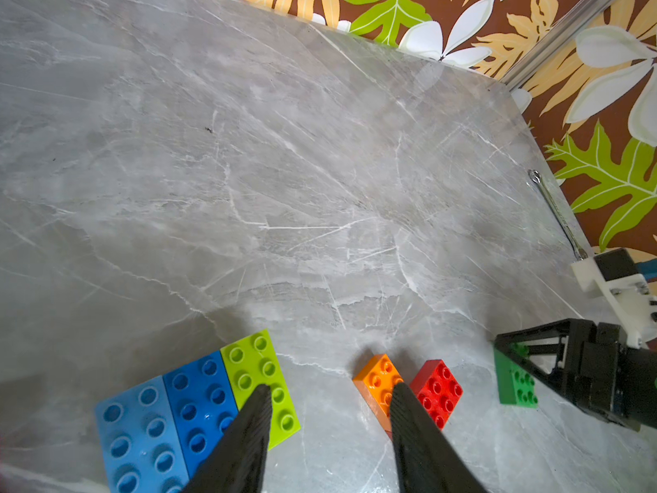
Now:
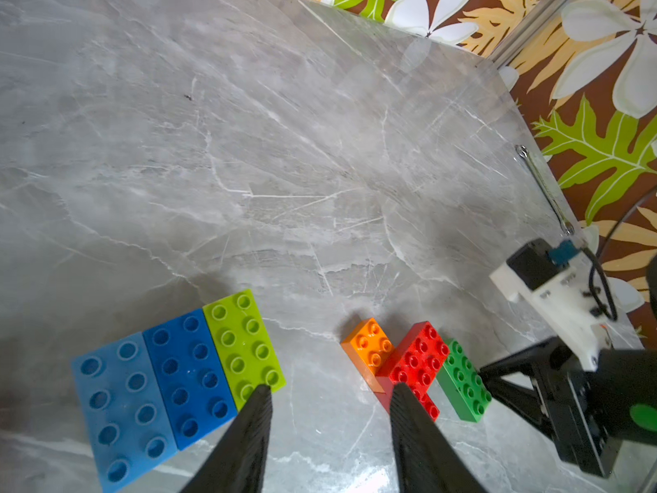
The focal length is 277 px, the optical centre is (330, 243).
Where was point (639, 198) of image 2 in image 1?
[656, 227]
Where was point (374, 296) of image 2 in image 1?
[386, 329]
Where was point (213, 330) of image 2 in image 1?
[230, 373]
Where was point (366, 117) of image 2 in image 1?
[380, 145]
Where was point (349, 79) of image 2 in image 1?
[363, 107]
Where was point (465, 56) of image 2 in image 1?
[477, 80]
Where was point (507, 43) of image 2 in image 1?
[521, 66]
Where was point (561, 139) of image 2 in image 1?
[575, 164]
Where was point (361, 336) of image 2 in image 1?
[374, 374]
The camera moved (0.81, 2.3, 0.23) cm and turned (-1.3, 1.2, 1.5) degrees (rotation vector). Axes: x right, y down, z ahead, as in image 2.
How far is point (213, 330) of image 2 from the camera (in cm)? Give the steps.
Same point in image 1: (230, 373)
Lens distortion: small, but non-square pixels can throw off triangulation
Depth ≈ 17.0 cm
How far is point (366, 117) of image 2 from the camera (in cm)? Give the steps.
Same point in image 1: (380, 145)
Lens distortion: small, but non-square pixels can throw off triangulation
Depth ≈ 36.8 cm
